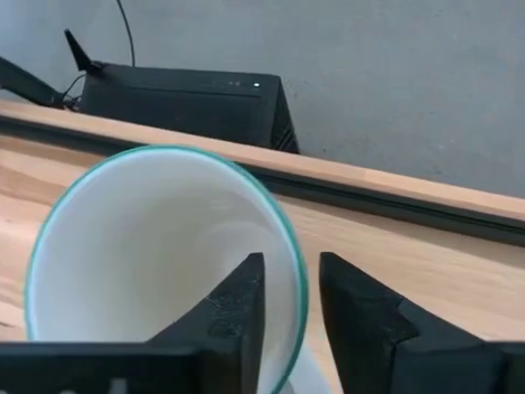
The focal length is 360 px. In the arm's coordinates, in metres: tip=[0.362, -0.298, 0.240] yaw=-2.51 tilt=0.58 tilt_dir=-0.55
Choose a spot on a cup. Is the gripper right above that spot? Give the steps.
Cup: pixel (163, 217)
Spot straight below the gripper: (293, 264)
Offset right in the image ≈ -0.054 m
Offset up in the image ≈ 0.018 m
Image right, in the arm's axes = (cos(yaw), sin(yaw)) = (cos(-2.51), sin(-2.51)) = (-0.807, -0.590)
Image up, in the arm's axes = (-sin(yaw), cos(yaw)) = (0.590, -0.807)
Move = offset right * image right + offset up * image up = -0.054 * (-0.807, -0.590) + 0.018 * (0.590, -0.807) = (0.054, 0.017) m
Target = tip + move = (0.362, -0.298) + (0.054, 0.017) = (0.416, -0.281) m
Distance to move = sqrt(0.054^2 + 0.017^2) = 0.057 m
Lined up (within 0.02 m)? 0.057 >= 0.02, so no
